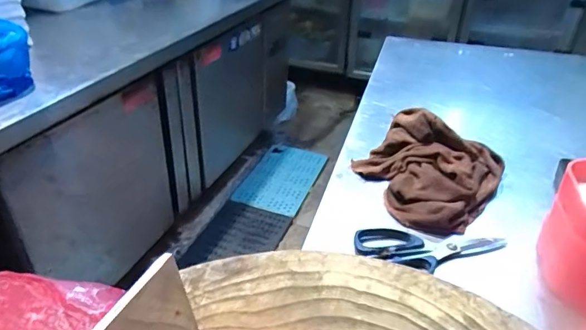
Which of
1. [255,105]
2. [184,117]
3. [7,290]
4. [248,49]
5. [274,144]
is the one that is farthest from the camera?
[274,144]

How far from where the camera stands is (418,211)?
1.716ft

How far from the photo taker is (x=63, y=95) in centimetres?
85.9

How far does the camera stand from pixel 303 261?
0.323 m

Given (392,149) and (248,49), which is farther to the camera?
(248,49)

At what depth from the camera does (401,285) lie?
308mm

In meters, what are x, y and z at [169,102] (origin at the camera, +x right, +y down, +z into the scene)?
(-0.354, -0.180, 1.222)

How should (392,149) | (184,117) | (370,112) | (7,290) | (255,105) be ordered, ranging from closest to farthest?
(7,290)
(392,149)
(370,112)
(184,117)
(255,105)

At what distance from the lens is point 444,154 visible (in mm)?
563

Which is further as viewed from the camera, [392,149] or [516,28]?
[516,28]

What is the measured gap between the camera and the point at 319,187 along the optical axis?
6.134 ft

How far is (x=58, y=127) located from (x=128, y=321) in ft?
2.822

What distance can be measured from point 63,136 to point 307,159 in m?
1.188

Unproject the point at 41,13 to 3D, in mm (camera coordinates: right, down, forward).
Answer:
(-695, -418, 1179)

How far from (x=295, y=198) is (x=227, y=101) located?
1.624ft

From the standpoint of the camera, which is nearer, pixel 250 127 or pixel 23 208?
pixel 23 208

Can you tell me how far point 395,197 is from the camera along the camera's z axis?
54.5cm

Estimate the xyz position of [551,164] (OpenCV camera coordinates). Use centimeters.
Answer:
(39.1, 0.0, 64.4)

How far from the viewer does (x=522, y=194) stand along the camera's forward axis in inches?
23.42

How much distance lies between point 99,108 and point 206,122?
849 mm

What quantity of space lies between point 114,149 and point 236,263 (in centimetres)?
81.5

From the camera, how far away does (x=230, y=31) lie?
1.436 meters

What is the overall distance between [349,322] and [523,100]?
0.795 meters
